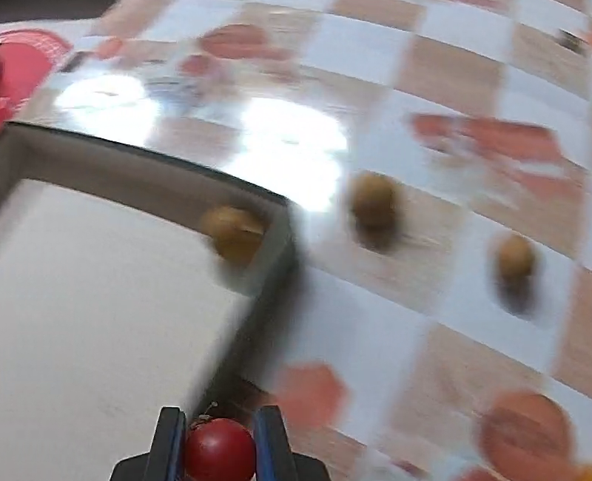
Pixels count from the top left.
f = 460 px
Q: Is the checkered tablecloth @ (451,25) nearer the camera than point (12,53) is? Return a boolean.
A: True
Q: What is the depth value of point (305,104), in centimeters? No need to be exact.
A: 27 centimeters.
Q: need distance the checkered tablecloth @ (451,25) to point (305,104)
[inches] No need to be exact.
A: 5 inches.
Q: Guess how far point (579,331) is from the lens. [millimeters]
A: 193 millimeters.
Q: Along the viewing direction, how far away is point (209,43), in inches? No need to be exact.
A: 12 inches.
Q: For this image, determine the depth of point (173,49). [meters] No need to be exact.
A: 0.31 meters.
